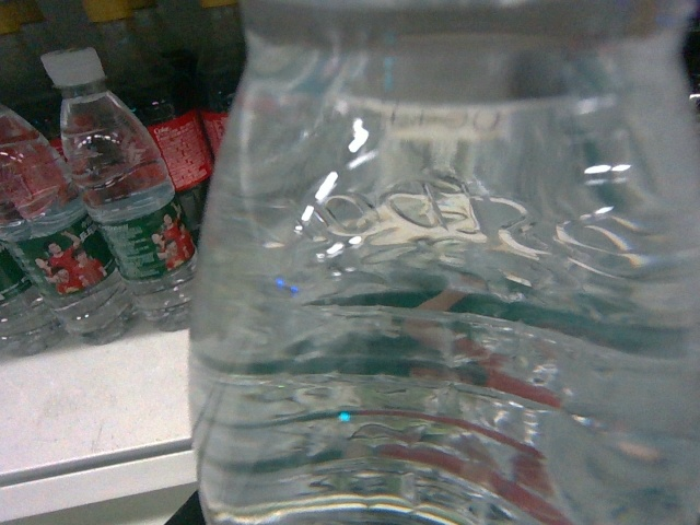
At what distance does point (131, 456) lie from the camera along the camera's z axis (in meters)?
0.305

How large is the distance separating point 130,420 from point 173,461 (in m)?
0.051

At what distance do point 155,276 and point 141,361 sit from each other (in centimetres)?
8.0

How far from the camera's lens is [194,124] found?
1.212ft

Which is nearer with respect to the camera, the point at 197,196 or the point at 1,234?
the point at 1,234

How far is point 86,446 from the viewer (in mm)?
312

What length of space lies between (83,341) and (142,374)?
7.2 cm

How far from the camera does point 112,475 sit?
0.987 ft

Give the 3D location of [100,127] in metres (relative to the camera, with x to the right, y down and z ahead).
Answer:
(-0.177, -0.101, 0.297)

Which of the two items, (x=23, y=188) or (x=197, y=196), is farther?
(x=197, y=196)

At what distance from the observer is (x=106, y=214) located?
31.3 centimetres

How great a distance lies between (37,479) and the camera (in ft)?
0.977

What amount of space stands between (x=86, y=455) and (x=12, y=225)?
16.9 centimetres

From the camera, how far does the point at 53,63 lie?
0.941 ft

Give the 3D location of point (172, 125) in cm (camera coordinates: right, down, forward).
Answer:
(-15.3, -12.3, 35.8)

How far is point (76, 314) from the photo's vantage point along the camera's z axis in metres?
0.355
